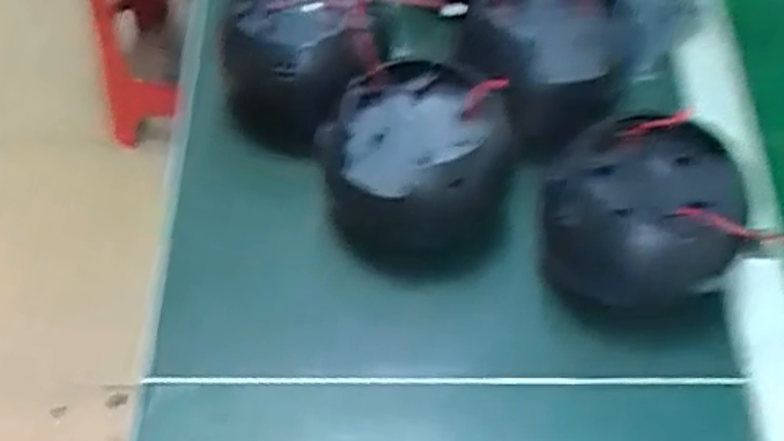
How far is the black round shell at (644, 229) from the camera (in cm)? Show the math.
Edges: (539, 216), (749, 216)
Physical span ~ 13.8 cm
Apparent span = 749 - 539 = 210 px
Focal length ~ 890 px
Depth = focal length * physical span / apparent span = 890 * 13.8 / 210 = 58.5 cm
